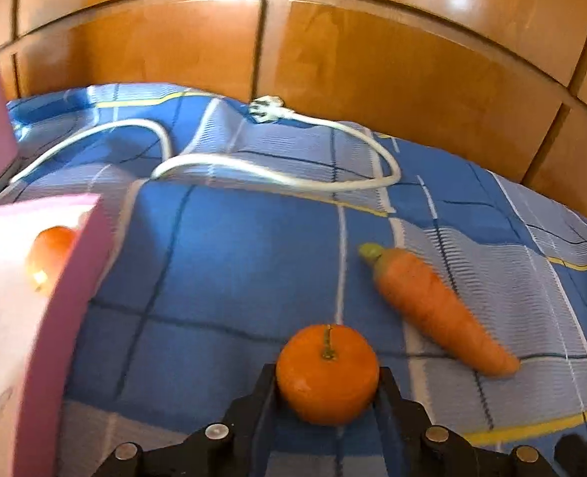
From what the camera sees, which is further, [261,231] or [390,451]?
[261,231]

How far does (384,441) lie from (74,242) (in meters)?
0.15

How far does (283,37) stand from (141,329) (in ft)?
1.01

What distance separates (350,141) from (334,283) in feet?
0.55

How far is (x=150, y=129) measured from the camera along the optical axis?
0.28m

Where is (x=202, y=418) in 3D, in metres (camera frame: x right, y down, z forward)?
(-0.037, 0.067, 0.100)

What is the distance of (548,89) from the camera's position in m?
0.26

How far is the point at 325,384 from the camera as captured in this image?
0.293ft

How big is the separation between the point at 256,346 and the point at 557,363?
0.626 ft

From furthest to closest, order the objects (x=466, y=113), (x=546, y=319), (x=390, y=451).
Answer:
(x=466, y=113)
(x=546, y=319)
(x=390, y=451)

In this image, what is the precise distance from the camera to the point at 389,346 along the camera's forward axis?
0.14 meters

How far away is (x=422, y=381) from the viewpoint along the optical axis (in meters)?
0.12

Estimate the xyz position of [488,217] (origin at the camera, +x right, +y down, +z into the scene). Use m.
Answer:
(0.173, -0.026, 0.238)

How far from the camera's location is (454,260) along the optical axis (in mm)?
190

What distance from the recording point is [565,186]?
0.34m

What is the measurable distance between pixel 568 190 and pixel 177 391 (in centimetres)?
56.5

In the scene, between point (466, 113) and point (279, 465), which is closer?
point (279, 465)

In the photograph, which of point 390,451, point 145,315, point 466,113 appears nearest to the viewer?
point 390,451

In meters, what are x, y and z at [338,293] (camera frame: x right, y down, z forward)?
(0.023, 0.028, 0.155)

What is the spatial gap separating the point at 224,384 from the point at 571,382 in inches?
8.40

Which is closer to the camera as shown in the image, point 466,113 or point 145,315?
point 145,315

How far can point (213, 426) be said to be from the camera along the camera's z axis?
0.240ft

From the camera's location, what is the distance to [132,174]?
0.637 ft
